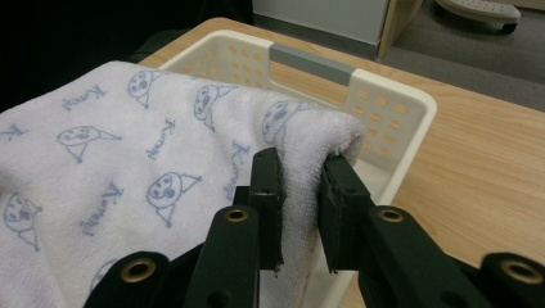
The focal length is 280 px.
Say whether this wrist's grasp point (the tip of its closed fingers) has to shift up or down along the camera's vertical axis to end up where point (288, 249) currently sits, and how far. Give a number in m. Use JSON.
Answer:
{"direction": "down", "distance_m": 0.023}

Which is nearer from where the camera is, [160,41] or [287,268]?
[287,268]

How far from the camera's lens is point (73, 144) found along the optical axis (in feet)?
0.481

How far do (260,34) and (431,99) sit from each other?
30.1cm

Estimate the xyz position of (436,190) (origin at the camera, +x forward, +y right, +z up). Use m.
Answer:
(0.236, 0.140, -0.031)

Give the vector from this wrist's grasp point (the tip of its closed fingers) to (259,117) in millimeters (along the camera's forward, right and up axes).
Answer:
(10, -15, 22)

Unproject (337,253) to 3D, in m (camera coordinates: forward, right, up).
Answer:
(0.077, 0.018, -0.028)

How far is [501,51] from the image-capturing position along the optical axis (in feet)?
4.177

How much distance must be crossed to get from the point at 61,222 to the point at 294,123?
10.5cm

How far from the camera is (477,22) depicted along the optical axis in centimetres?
143.9

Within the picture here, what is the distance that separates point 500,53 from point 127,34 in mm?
1574

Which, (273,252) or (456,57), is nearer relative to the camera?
(273,252)

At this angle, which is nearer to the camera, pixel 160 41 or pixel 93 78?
pixel 93 78

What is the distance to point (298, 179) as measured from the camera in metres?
0.089

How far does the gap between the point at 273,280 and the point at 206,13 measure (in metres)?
1.376

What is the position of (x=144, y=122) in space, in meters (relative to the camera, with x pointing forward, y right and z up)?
(0.161, -0.074, 0.018)

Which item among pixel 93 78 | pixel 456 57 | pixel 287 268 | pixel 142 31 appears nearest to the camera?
pixel 287 268

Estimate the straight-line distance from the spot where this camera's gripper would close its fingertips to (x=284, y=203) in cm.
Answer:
2.5

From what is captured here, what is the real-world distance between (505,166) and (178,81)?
282 millimetres

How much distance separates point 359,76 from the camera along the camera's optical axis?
0.693 ft

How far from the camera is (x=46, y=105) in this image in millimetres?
165

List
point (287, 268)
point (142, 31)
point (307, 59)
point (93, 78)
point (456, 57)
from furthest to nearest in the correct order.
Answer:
1. point (456, 57)
2. point (142, 31)
3. point (307, 59)
4. point (93, 78)
5. point (287, 268)

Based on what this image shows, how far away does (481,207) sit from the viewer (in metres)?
0.224

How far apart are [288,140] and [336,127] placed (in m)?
0.016

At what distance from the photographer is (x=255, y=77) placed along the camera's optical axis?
10.94 inches

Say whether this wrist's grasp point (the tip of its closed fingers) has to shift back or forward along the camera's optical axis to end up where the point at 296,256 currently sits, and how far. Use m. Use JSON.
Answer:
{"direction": "back", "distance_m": 0.027}

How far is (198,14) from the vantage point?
122.2 centimetres
